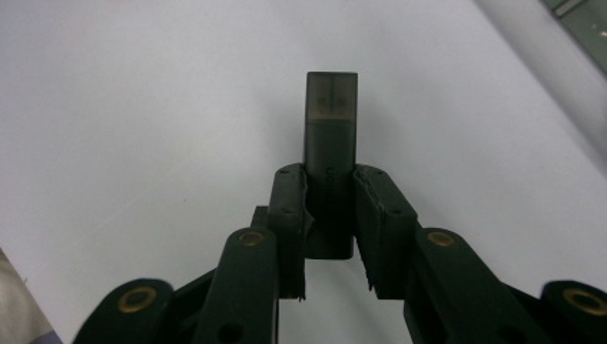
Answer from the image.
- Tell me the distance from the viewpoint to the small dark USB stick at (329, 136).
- 86 mm
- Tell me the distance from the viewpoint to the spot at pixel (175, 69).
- 135 mm
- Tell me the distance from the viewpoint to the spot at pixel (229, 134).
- 132 mm
